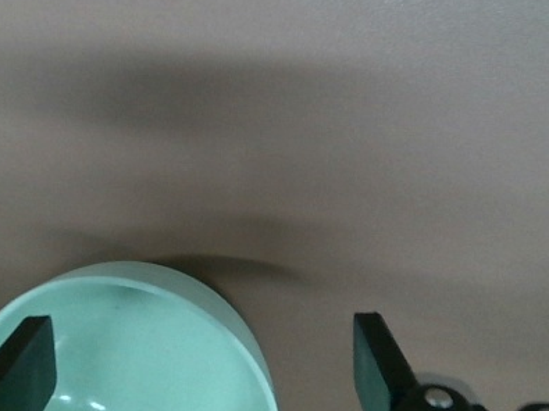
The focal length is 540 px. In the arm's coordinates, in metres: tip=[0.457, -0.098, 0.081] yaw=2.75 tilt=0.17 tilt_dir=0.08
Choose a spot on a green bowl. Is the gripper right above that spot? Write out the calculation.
Green bowl: pixel (127, 376)
Spot straight below the gripper: (244, 220)
Error right in the image ≈ -0.058 m
Error up in the image ≈ -0.084 m
Image right, in the arm's axes = (cos(yaw), sin(yaw)) = (cos(2.75), sin(2.75)) = (-0.924, 0.382)
Image up, in the arm's axes = (-sin(yaw), cos(yaw)) = (-0.382, -0.924)
Move = error right × image right + error up × image up = -0.058 × (-0.924, 0.382) + (-0.084) × (-0.382, -0.924) = (0.086, 0.055) m
Goal = tip + move = (0.457, -0.098) + (0.086, 0.055) = (0.543, -0.043) m
Distance to move = √(0.086² + 0.055²) = 0.102 m
Lined up (within 0.02 m)? 0.102 ≥ 0.02, so no
